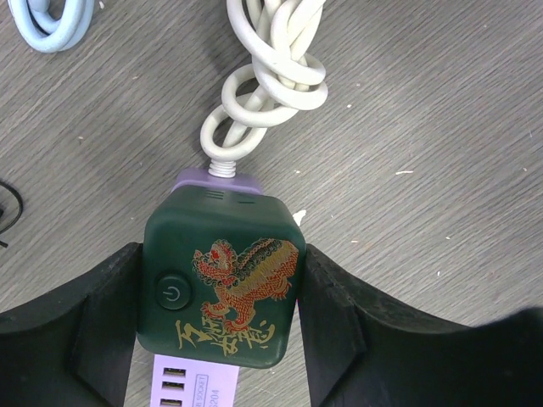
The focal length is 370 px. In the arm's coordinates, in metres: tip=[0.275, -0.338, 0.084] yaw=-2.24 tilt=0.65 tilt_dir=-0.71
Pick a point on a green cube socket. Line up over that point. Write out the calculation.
Green cube socket: pixel (224, 243)
Where the gripper would land: (216, 249)
Gap right in the image ≈ 0.002 m
Gap up in the image ≈ 0.010 m
Image right, in the arm's axes = (cos(yaw), sin(yaw)) = (cos(-2.24), sin(-2.24)) = (-0.620, -0.784)
Image up, in the arm's axes = (-sin(yaw), cos(yaw)) = (0.784, -0.620)
Move = gap right · image right + gap up · image up = 0.002 · (-0.620, -0.784) + 0.010 · (0.784, -0.620) = (0.007, -0.008) m
Target = tip + move = (0.275, -0.338) + (0.007, -0.008) = (0.282, -0.346) m
Length of the move = √(0.007² + (-0.008)²) = 0.011 m
Lined up already (within 0.02 m)? 0.011 < 0.02, so yes
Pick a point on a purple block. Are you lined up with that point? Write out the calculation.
Purple block: pixel (197, 177)
Where the gripper would land: (216, 249)
Gap right in the image ≈ -0.009 m
Gap up in the image ≈ 0.023 m
Image right, in the arm's axes = (cos(yaw), sin(yaw)) = (cos(-2.24), sin(-2.24)) = (-0.620, -0.784)
Image up, in the arm's axes = (-sin(yaw), cos(yaw)) = (0.784, -0.620)
Move = gap right · image right + gap up · image up = -0.009 · (-0.620, -0.784) + 0.023 · (0.784, -0.620) = (0.024, -0.007) m
Target = tip + move = (0.275, -0.338) + (0.024, -0.007) = (0.299, -0.345) m
Length of the move = √(0.024² + (-0.007)²) = 0.025 m
Lined up (within 0.02 m)? 0.025 ≥ 0.02, so no
